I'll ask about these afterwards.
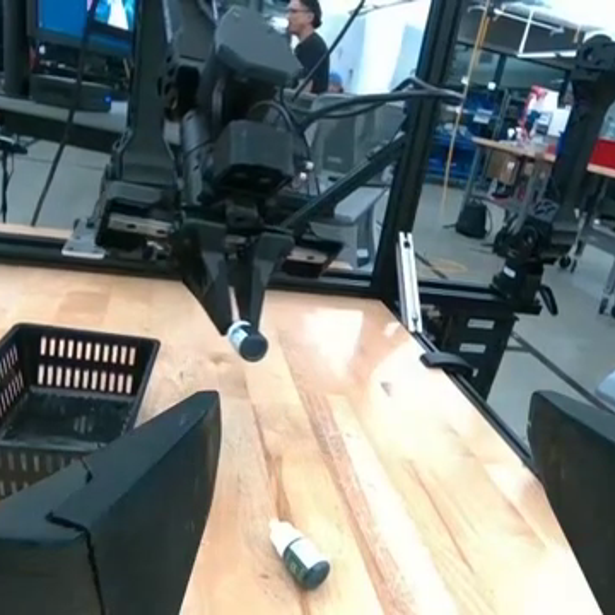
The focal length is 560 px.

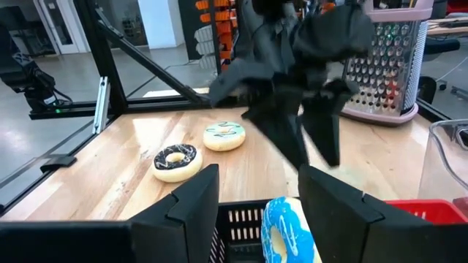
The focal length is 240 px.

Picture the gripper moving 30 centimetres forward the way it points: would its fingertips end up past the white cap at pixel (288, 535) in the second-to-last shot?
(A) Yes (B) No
(A) Yes

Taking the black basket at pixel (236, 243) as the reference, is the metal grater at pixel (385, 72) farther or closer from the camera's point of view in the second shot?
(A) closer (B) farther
(B) farther

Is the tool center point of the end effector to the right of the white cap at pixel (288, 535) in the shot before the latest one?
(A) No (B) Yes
(B) Yes

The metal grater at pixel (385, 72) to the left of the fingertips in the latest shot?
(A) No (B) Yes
(A) No

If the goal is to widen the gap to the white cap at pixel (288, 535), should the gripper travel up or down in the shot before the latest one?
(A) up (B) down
(A) up

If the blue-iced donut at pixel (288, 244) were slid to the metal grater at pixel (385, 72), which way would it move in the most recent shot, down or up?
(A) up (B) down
(A) up

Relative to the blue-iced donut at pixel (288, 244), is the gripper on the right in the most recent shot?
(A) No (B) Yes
(A) No

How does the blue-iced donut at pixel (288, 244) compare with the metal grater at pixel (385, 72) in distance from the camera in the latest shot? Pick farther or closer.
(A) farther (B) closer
(B) closer

